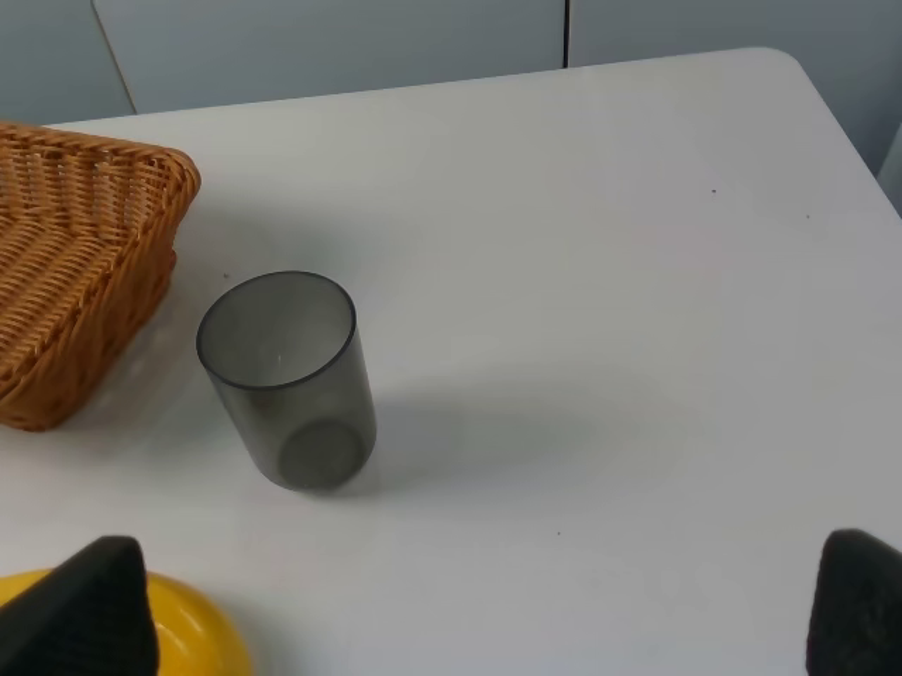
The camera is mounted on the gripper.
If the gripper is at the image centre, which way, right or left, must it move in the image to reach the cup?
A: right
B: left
B

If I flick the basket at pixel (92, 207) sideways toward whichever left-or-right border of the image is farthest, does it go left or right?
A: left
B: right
B

